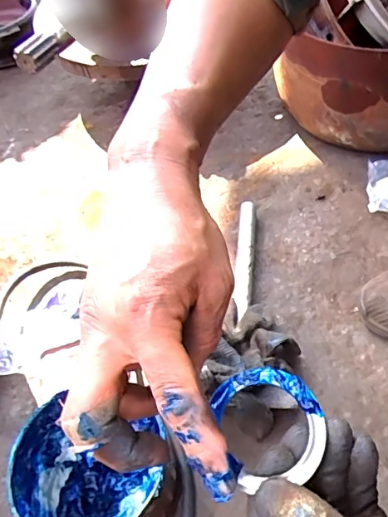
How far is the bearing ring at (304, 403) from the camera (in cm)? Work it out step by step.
Opposite edges: (264, 367), (300, 485)
True size: about 6.6 cm
Size in the image = sqrt((300 - 264)^2 + (485 - 367)^2) = 123 px
Focal length: about 480 px
Distance = focal length * true size / size in the image = 480 * 6.6 / 123 = 25.8 cm
